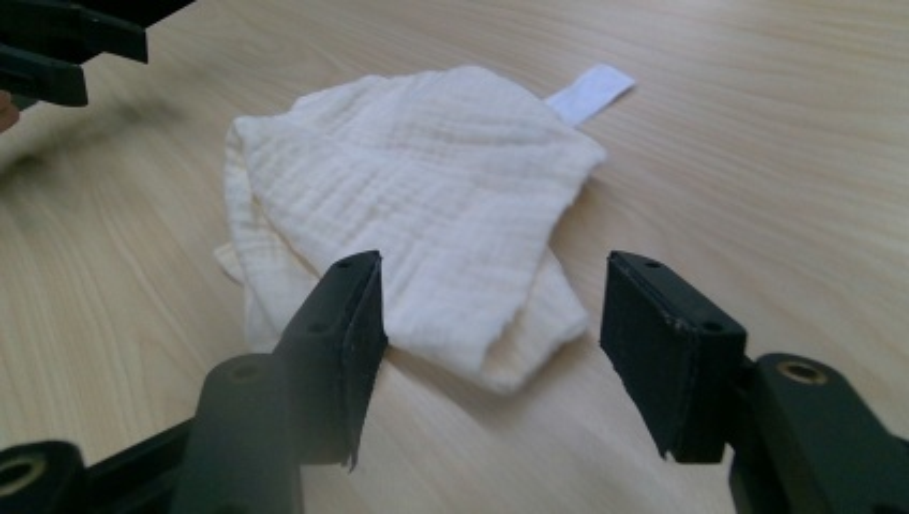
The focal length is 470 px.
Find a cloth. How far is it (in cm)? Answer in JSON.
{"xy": [425, 165], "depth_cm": 21.7}
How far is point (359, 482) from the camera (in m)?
0.154
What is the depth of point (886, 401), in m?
0.135
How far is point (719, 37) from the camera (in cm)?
25.4
